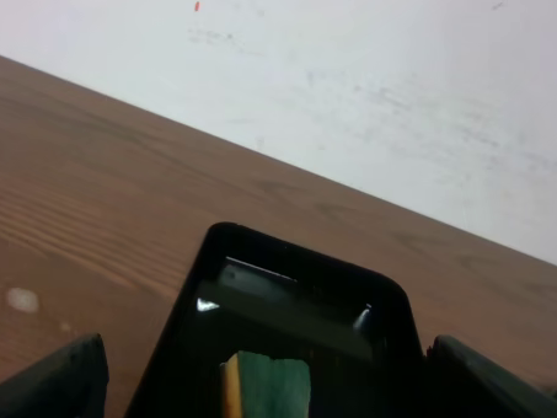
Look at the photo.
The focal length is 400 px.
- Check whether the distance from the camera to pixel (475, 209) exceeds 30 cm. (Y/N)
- Y.
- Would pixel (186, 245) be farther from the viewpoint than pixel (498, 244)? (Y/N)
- N.
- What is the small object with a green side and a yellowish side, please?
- It appears to be a sponge.
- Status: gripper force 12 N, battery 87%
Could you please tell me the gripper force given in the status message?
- The gripper force is 12 N.
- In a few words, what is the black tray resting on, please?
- A brown wooden surface
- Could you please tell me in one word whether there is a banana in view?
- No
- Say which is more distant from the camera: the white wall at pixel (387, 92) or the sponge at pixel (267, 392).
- The white wall.
